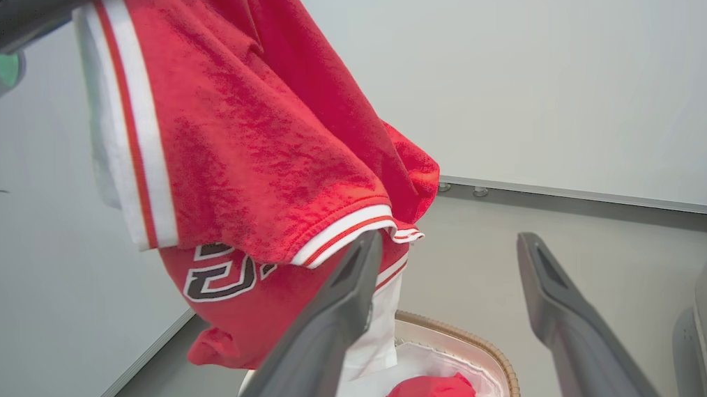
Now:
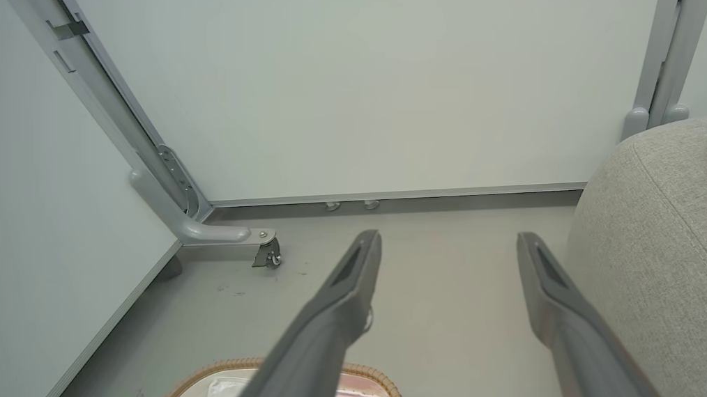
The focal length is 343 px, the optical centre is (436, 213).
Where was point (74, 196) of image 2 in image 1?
hidden
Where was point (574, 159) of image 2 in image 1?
out of view
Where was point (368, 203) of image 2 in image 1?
[478, 189]
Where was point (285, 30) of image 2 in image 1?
[444, 14]
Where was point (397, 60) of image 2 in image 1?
[546, 53]
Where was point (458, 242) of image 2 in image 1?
[565, 244]
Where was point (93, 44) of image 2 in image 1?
hidden
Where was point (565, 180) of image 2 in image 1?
[696, 201]
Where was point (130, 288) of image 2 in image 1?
hidden
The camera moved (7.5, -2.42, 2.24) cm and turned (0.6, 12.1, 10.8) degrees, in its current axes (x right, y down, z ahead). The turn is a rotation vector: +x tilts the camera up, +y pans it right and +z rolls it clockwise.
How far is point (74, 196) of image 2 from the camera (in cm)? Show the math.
Match in image 1: hidden, so can't triangulate
Depth by eye ≈ 51.8 cm
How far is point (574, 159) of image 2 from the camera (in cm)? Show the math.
Match in image 1: out of view, so can't triangulate
Depth by eye ≈ 67.2 cm
